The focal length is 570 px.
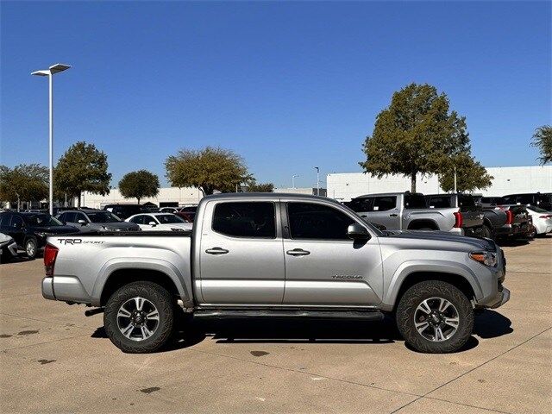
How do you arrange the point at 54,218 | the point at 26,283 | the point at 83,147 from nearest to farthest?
the point at 26,283, the point at 54,218, the point at 83,147

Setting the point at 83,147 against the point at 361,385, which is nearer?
the point at 361,385

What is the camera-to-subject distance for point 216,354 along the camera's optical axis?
667 centimetres

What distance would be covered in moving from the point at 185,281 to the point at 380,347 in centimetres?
244

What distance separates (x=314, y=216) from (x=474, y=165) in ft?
190

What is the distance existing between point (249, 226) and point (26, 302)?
224 inches

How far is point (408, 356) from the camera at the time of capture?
6.43 m

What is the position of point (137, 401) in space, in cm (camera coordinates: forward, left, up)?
(514, 124, -174)

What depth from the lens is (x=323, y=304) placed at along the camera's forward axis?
6.56m

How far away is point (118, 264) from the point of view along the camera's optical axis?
668 cm

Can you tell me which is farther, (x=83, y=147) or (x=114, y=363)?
(x=83, y=147)

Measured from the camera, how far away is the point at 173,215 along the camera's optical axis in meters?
23.2

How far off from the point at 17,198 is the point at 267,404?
70.1 m

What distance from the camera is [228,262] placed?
6590mm

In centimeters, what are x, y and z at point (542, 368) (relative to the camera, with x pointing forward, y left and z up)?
(593, -274, -167)

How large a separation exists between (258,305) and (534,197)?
24.8m

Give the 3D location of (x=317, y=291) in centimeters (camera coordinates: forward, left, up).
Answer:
(652, -47, -95)

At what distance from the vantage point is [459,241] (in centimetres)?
677

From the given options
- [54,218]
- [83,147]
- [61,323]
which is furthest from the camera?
[83,147]

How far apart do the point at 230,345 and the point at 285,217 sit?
5.66ft

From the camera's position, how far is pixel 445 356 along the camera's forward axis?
641 cm

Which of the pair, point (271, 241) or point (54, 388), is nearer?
point (54, 388)

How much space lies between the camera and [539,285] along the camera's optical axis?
1145 centimetres
